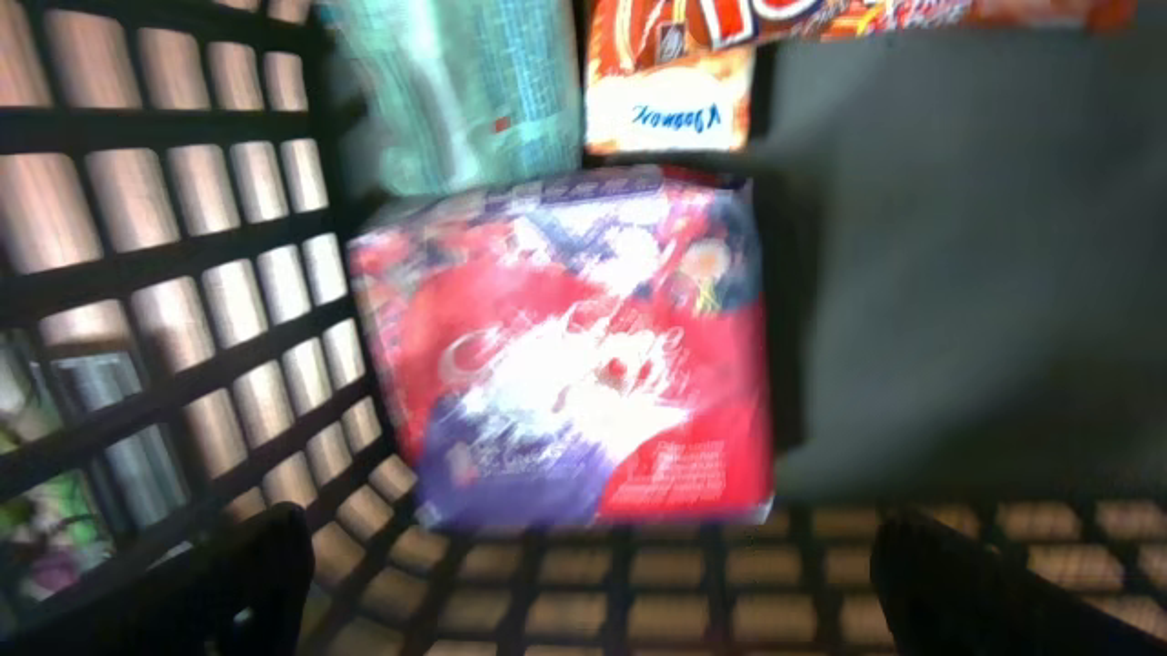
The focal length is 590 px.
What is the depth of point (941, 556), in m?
0.078
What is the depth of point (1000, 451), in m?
0.245
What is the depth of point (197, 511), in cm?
17.2
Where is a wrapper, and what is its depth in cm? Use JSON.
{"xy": [666, 73], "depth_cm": 18.7}
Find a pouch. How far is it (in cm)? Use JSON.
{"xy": [575, 347], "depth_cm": 19.3}
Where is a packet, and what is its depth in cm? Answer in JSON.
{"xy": [456, 73], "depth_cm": 17.7}
